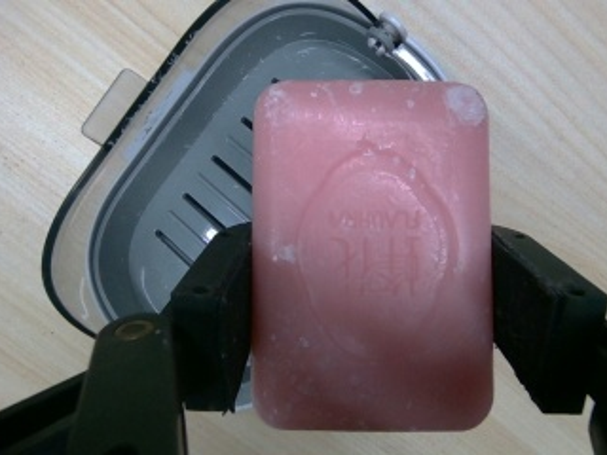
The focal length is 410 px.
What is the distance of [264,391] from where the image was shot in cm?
8.8

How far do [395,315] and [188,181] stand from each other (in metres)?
0.086

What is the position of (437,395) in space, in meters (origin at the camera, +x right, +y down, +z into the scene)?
(0.028, 0.035, 0.083)

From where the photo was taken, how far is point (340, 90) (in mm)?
83

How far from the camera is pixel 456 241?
82 mm

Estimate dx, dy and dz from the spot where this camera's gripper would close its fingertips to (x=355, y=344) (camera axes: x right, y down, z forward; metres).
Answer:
(-0.006, 0.018, -0.027)

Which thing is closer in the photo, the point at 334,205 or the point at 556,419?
the point at 334,205

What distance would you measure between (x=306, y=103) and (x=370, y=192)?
0.073 ft

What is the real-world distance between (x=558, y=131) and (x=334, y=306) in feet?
0.465

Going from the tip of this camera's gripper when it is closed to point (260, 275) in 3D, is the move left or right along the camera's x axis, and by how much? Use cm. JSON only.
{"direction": "left", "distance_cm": 2.5}

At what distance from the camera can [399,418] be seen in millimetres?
84

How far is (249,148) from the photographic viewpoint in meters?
0.136

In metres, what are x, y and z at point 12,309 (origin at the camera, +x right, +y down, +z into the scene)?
(-0.124, 0.035, 0.184)

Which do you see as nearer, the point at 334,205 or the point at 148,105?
the point at 334,205

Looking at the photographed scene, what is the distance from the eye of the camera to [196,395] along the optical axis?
7.5 cm

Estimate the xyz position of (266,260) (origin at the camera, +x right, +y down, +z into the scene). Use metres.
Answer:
(-0.007, 0.007, 0.086)

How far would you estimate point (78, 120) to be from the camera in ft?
0.565

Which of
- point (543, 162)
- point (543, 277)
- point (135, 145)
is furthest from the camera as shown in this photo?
point (543, 162)

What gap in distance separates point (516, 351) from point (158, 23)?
16.6 centimetres

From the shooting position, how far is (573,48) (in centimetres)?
16.1

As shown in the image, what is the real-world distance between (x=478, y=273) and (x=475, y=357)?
0.017 m

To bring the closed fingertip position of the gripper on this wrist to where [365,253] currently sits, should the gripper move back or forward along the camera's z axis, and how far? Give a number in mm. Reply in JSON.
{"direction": "back", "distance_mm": 29}

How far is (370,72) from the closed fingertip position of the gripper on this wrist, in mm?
61

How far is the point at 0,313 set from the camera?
184mm

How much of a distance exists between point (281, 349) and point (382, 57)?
0.301ft

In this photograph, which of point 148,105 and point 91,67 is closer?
point 148,105

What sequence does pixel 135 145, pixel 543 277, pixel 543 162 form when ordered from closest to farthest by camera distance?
pixel 543 277, pixel 135 145, pixel 543 162
